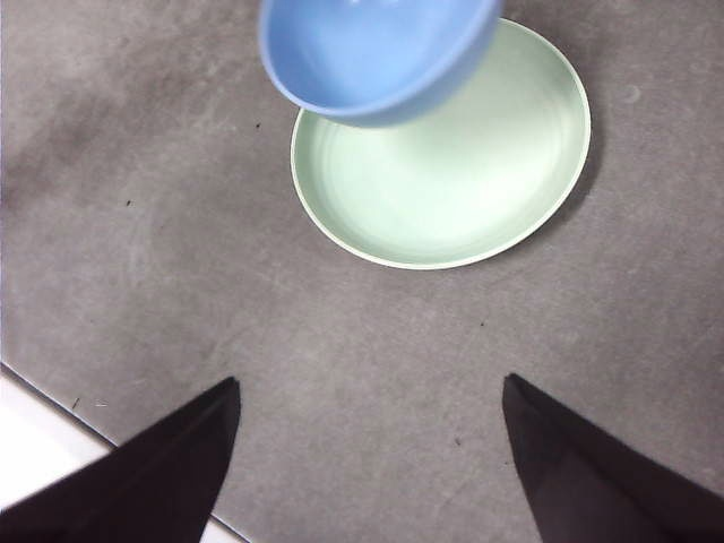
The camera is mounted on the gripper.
Could you check which is nearer to the camera, the spot at <157, 224> or the spot at <365, 61>? Use a full sentence. Of the spot at <157, 224> and the spot at <365, 61>, the lower depth value goes to the spot at <365, 61>.
How far away does the spot at <444, 59> sit from the point where this was shot? I need it in m. Use a full sentence. The spot at <444, 59> has a depth from the camera of 0.26m.
What depth would a depth sensor at the camera report for the spot at <436, 365>? I need it in m. Use a full sentence. From where the picture was taken, the spot at <436, 365> is about 0.31m away.
how much further is the spot at <3, 101> than the spot at <32, 398> from the cam
I need it in m. Use a full sentence. The distance from the camera to the spot at <3, 101> minus the distance to the spot at <32, 398> comes out to 0.12m.
how far is the spot at <438, 152> from the spot at <365, 61> in real life
I need it in m. Use a full sentence. The vector from the spot at <365, 61> to the spot at <438, 152> has a length of 0.08m.
